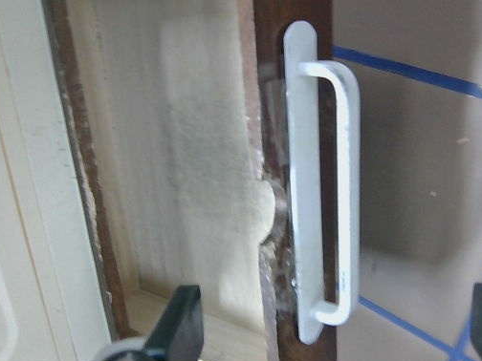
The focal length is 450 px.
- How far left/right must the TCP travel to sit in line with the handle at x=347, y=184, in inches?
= 0.4 right
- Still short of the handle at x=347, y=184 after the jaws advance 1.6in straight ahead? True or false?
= true
